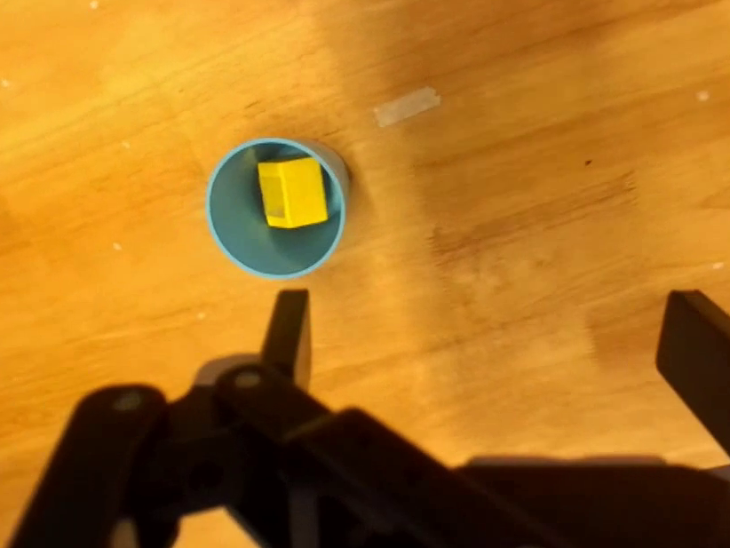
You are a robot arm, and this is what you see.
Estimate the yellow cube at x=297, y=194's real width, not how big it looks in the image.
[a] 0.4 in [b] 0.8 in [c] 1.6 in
[c] 1.6 in
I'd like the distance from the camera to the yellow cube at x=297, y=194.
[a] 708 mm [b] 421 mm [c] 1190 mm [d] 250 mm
[b] 421 mm
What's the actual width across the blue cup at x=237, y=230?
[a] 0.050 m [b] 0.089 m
[b] 0.089 m
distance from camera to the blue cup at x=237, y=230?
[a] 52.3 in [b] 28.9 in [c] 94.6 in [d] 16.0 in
[d] 16.0 in
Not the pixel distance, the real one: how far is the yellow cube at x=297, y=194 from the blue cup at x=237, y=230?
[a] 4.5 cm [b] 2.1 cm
[a] 4.5 cm
